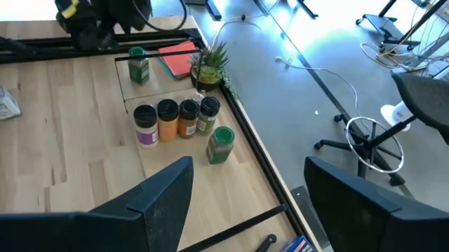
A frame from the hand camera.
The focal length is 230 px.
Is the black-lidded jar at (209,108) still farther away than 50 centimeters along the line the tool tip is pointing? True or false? False
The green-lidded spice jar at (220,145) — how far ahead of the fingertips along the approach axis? About 33.4 centimeters
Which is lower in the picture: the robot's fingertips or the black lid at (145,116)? The robot's fingertips
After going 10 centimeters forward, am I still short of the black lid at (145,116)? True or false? True
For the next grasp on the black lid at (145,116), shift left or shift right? Left
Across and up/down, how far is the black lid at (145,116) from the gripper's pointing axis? Left 17.7 centimeters, down 8.4 centimeters
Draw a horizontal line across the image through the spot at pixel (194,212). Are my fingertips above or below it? Above
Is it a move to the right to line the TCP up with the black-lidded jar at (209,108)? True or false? False
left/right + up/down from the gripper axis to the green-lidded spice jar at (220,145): Left 2.9 centimeters, down 14.8 centimeters
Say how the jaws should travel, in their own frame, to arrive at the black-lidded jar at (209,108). Left 5.5 centimeters, down 8.5 centimeters, forward 39.3 centimeters
